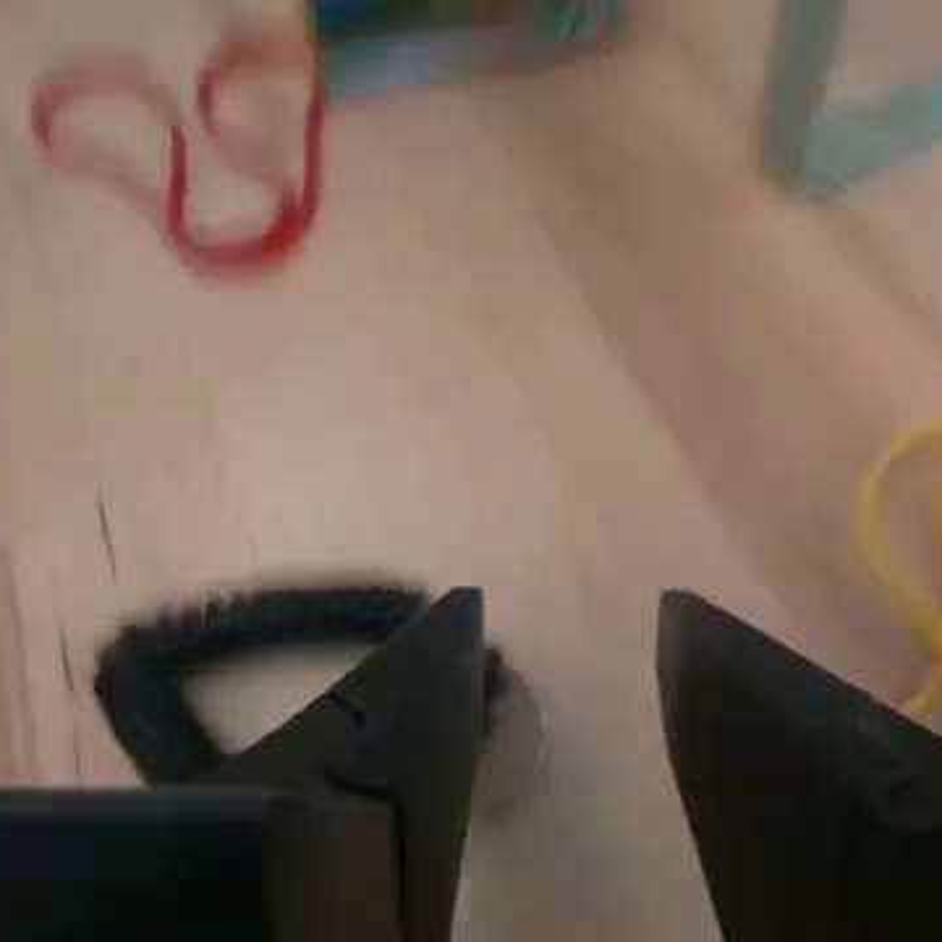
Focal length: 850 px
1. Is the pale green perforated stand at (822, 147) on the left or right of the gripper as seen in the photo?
right
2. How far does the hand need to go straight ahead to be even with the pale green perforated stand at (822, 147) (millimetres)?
approximately 78 millimetres
